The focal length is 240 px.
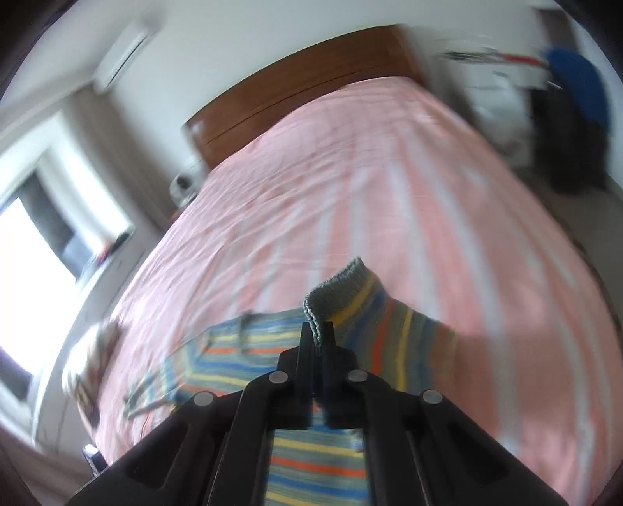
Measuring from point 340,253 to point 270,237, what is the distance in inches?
9.60

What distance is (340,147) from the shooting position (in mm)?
935

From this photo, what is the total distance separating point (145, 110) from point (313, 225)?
89.57 inches

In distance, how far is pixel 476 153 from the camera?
22.29 inches

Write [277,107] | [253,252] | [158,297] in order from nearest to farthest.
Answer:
[253,252] → [158,297] → [277,107]

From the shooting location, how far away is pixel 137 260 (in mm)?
1884

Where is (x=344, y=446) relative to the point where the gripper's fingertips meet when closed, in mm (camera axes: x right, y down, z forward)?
(33, 172, 90)

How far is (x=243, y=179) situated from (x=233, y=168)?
400 millimetres

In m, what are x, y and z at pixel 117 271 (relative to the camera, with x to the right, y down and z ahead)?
(-1.832, 0.046, 1.655)

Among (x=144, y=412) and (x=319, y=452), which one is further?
(x=144, y=412)

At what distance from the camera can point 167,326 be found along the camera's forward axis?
1.776ft

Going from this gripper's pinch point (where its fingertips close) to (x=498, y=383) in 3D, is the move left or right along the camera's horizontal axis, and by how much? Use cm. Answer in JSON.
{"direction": "right", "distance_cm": 20.5}

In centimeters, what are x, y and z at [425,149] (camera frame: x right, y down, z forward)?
(34.6, -36.8, 62.9)

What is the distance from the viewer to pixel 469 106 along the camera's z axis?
36.64 inches

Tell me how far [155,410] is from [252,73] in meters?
1.944

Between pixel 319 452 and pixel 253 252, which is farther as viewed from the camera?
pixel 253 252

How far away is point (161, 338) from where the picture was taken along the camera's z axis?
0.518 metres

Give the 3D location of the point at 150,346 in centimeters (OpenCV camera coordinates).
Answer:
(-45.1, 22.0, 51.7)

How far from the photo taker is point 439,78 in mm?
1059

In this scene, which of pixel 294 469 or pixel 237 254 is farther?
pixel 237 254

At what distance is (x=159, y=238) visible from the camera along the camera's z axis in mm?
2160

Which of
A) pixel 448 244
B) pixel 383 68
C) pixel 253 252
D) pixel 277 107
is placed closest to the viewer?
pixel 448 244

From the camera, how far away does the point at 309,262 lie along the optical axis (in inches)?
18.99

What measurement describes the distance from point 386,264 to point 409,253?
0.141 feet

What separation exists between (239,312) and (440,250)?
1.285 feet

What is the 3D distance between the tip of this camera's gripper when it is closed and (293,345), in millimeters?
246

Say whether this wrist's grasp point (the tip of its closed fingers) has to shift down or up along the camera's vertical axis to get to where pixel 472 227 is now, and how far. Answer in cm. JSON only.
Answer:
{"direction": "up", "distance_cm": 10.1}
